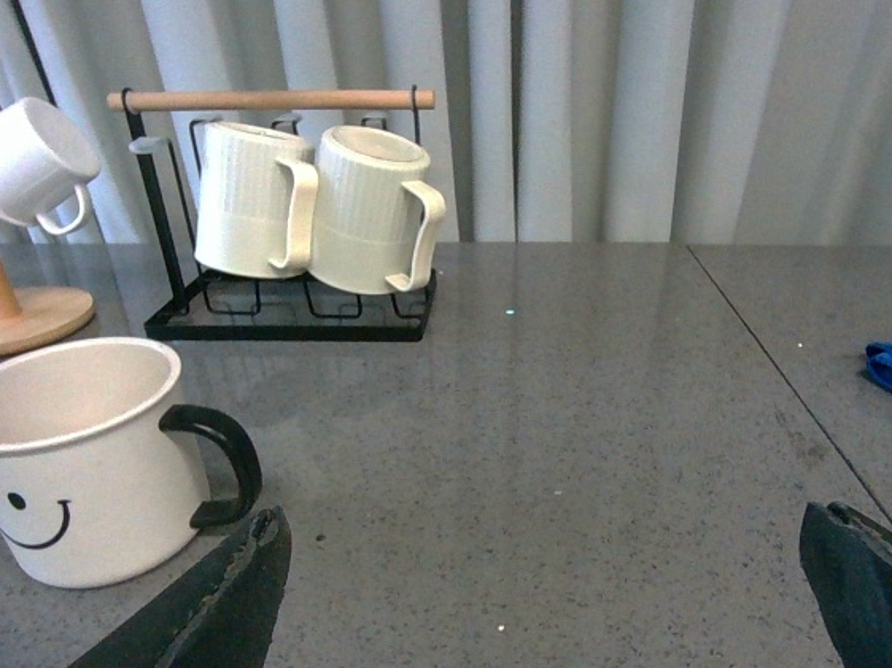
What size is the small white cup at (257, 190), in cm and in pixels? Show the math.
Physical size ≈ 10.3 cm
Edges: (251, 277), (262, 128)
Size in pixels = √((262 - 251)² + (277 - 128)²) = 149 px
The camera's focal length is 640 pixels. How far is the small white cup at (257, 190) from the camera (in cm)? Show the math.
Depth = focal length · physical size / size in pixels = 640 · 10.3 / 149 = 44.2 cm
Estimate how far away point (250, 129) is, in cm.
44.6
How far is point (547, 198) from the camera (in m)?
0.705
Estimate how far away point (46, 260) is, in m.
0.692
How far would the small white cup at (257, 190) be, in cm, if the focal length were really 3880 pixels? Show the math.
Depth = focal length · physical size / size in pixels = 3880 · 10.3 / 149 = 268.2 cm
